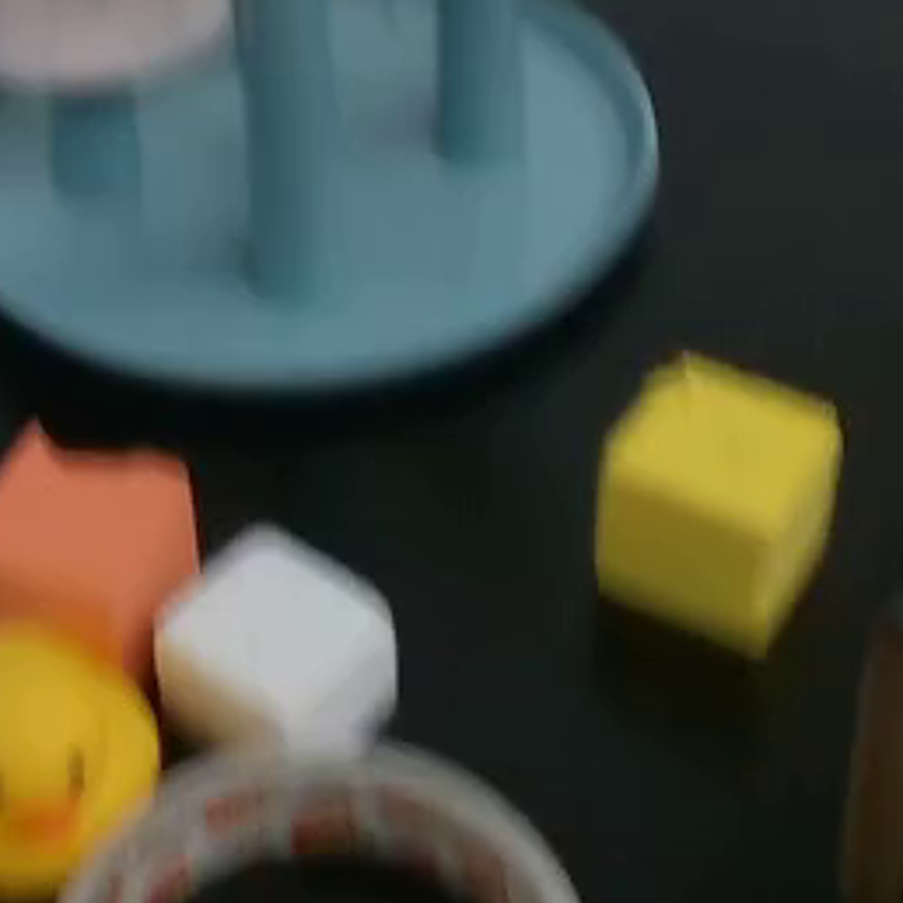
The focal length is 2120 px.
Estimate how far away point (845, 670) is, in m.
0.43
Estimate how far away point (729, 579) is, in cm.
42.4
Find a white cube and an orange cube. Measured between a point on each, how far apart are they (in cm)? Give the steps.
White cube: at (271, 652), depth ≈ 40.1 cm
Orange cube: at (78, 540), depth ≈ 41.9 cm
Difference in the image plane ≈ 4.2 cm
Depth difference = 41.9 - 40.1 = 1.8 cm
Distance = sqrt(difference in the image plane^2 + depth difference^2) = sqrt(4.2^2 + 1.8^2) = 4.6 cm
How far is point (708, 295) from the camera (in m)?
0.53
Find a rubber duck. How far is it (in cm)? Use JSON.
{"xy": [33, 757], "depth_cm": 38.4}
